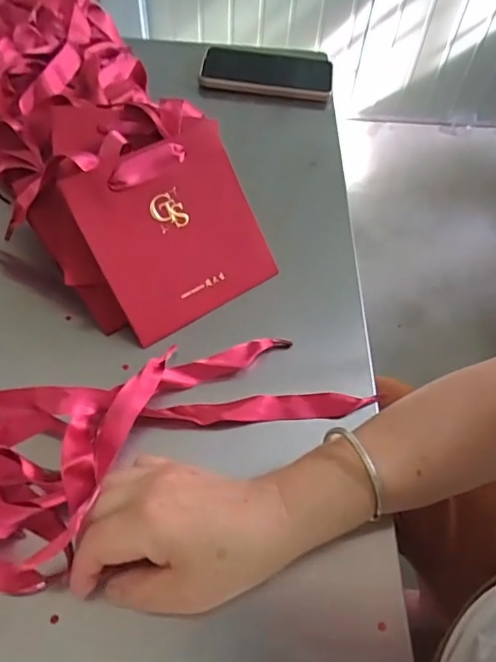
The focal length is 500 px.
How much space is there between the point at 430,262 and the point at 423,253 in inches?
1.73

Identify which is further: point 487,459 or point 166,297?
point 166,297

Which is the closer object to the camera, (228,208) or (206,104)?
(228,208)

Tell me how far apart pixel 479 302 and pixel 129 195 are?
4.470 ft

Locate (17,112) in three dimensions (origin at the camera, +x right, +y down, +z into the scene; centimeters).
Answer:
(-19.5, -18.4, 42.4)

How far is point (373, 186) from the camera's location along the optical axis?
1.752 meters

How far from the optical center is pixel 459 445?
32.7 centimetres

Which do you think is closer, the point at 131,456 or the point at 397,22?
the point at 131,456

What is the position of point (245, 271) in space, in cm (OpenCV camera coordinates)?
(-0.3, -5.2, 43.7)

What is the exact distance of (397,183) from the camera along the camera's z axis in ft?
5.850

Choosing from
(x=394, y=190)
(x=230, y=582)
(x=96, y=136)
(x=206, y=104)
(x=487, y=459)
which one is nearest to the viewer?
(x=230, y=582)

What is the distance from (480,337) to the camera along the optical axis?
1440mm

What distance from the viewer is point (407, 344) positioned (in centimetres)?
140.4

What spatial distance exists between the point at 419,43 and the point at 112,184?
1.876m

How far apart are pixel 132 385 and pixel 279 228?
14.42 inches

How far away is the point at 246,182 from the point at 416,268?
1100 mm

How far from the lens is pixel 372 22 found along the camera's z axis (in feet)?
5.742

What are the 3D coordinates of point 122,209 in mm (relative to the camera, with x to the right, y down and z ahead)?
(-98, -95, 392)

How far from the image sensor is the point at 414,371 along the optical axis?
1.408 m

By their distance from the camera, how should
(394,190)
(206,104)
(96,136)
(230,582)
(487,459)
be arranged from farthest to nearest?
(394,190), (206,104), (96,136), (487,459), (230,582)

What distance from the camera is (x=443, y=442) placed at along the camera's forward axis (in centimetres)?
32.9

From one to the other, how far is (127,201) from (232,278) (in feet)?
0.349

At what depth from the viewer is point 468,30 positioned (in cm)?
182.6
